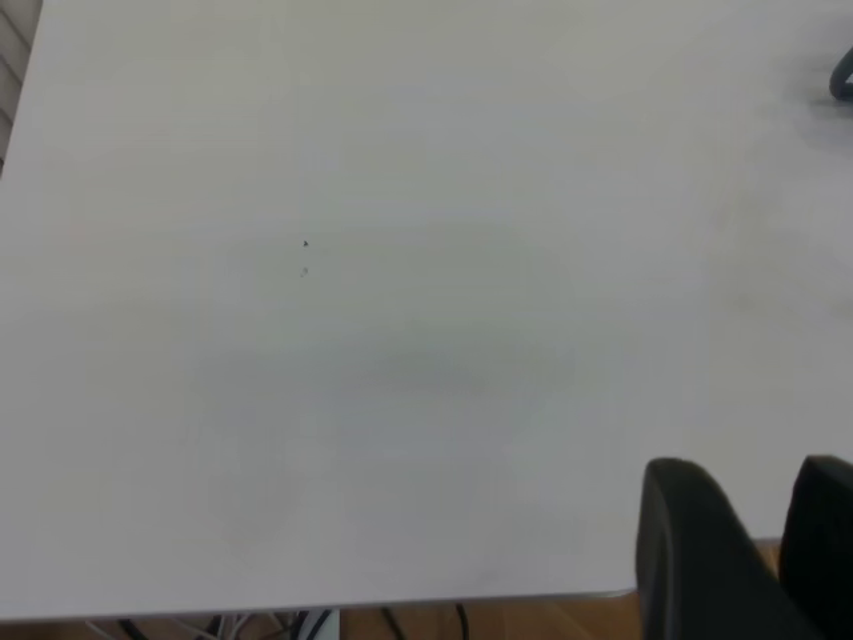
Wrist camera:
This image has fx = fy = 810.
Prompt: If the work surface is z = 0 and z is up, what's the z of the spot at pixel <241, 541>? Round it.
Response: 0 centimetres.

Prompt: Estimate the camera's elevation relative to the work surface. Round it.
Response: 46 centimetres.

